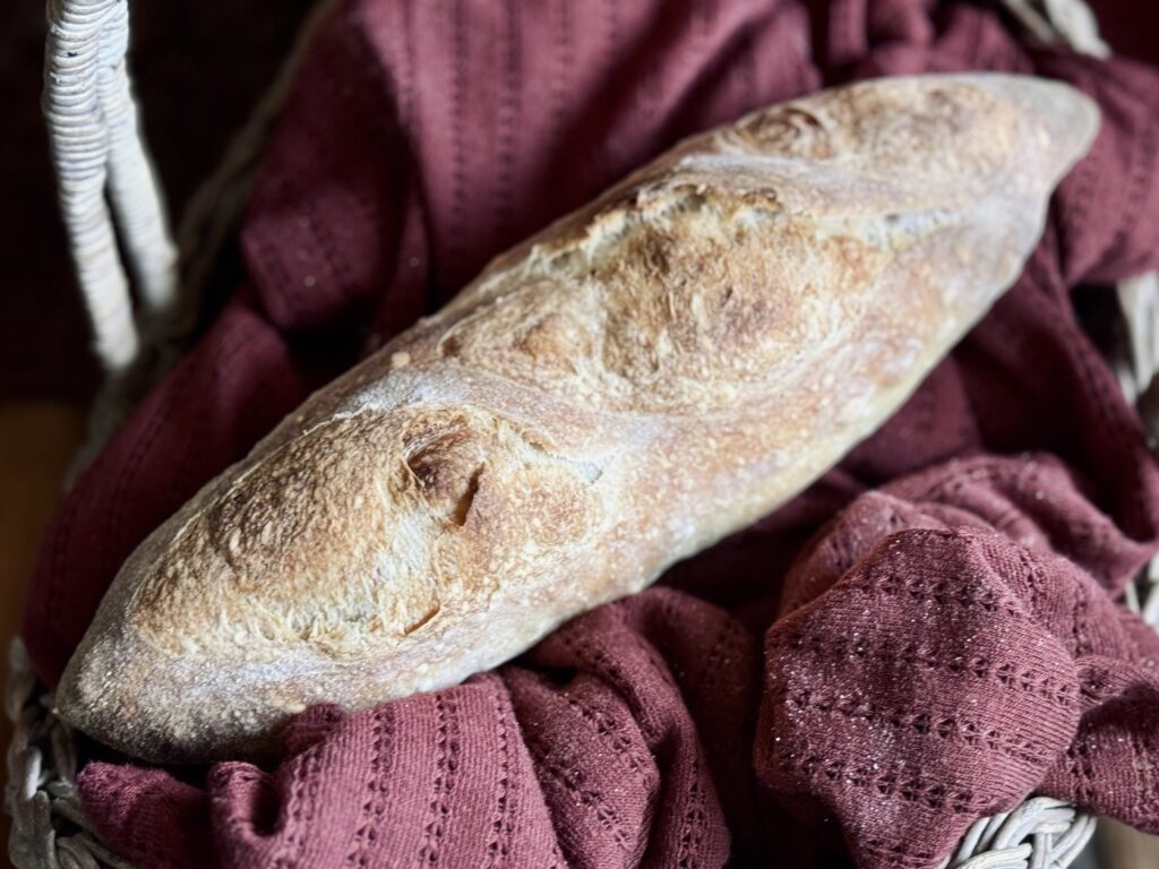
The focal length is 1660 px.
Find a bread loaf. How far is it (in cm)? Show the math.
Location: (580, 415)
Edge pixels: (73, 721), (1088, 102)
Size in the image = sqrt((1088 - 73)^2 + (721 - 102)^2) = 1189 px
Real size: about 33.0 cm
Depth = focal length * real size / size in the image = 1660 * 33.0 / 1189 = 46.1 cm
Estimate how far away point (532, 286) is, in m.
0.472
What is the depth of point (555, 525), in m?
0.444
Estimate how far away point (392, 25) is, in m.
0.526
